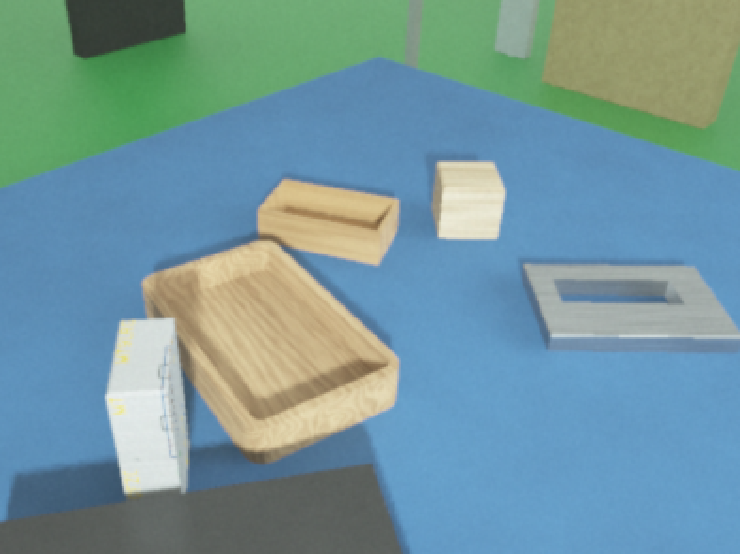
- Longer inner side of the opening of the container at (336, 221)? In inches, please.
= 2.6
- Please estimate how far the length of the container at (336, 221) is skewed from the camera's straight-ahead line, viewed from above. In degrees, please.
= 75
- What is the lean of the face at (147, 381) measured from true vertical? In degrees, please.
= 89
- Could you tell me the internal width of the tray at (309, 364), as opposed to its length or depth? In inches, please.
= 2.5
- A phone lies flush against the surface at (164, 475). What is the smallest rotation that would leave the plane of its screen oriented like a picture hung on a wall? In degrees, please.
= 0
